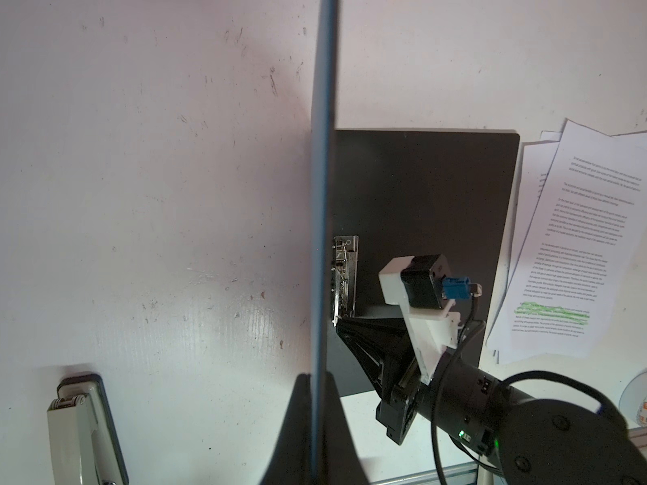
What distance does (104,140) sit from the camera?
0.22 m

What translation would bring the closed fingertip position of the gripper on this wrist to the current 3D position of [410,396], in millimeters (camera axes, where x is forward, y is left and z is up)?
(126, -75, -64)

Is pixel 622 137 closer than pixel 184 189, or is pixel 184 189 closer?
pixel 184 189

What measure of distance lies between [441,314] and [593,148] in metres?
0.35

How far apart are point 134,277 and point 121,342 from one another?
0.07 metres

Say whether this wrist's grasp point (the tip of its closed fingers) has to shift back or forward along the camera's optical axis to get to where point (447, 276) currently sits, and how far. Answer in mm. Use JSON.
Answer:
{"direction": "forward", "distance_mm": 118}

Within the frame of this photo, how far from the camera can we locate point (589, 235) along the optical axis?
41.2cm

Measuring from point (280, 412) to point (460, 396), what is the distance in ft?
0.72

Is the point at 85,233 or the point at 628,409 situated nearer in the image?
the point at 85,233

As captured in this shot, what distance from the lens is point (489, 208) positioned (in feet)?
1.15

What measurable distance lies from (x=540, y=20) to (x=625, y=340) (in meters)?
0.51

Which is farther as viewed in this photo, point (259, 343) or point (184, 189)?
point (259, 343)

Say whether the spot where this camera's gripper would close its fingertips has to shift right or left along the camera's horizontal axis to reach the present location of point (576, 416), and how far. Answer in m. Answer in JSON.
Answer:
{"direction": "right", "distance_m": 0.133}

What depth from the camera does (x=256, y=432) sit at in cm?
33.8

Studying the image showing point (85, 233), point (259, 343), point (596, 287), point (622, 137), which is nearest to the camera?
point (85, 233)

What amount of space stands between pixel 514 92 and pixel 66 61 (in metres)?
0.44

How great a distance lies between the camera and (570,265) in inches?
16.41

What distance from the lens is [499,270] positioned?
0.38 meters

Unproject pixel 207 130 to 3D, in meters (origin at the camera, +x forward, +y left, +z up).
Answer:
(0.240, 0.106, 0.096)

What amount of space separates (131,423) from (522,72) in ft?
1.87

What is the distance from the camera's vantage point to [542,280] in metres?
0.41

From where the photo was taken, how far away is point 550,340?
0.45 m

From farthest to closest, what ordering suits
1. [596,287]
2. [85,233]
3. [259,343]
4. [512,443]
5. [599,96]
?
[596,287]
[599,96]
[259,343]
[85,233]
[512,443]

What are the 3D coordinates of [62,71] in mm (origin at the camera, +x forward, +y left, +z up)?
(201, 208, 127)

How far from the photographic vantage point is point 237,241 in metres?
0.27

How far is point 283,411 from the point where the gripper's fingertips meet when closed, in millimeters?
291

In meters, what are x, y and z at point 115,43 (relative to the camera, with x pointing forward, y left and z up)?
(0.206, 0.169, 0.150)
